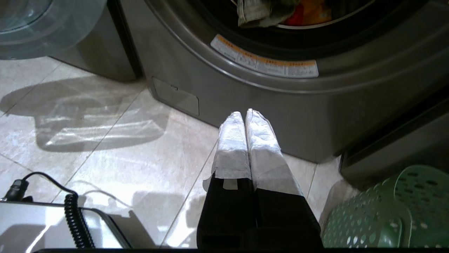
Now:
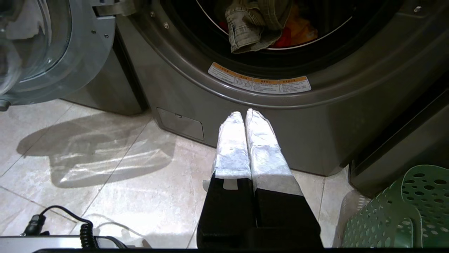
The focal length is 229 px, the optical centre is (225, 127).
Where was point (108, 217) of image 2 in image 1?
[95, 185]
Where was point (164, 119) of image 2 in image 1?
[159, 90]
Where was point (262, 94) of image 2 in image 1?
[266, 75]
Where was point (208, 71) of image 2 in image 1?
[211, 44]
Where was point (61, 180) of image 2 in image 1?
[46, 143]
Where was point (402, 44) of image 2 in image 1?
[426, 38]
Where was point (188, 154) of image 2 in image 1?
[182, 128]
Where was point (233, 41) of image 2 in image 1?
[241, 13]
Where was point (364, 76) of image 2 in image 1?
[378, 69]
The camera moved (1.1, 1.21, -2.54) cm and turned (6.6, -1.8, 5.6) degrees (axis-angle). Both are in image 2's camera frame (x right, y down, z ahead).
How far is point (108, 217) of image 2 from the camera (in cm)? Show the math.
Match in image 1: (95, 185)
Lens distortion: small
With the camera's turn undone = (95, 185) rotated by (-6.6, 1.8, -5.6) degrees = (107, 225)
Shift in y = 225 - 217 = 8 px, too small to triangulate
Estimated depth ≈ 67.1 cm
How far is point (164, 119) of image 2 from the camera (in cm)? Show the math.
Match in image 1: (159, 90)
Lens distortion: small
With the camera's turn undone = (159, 90) rotated by (-6.6, 1.8, -5.6) degrees = (165, 123)
Shift in y = 123 - 119 = 4 px, too small to triangulate
Estimated depth ≈ 77.0 cm
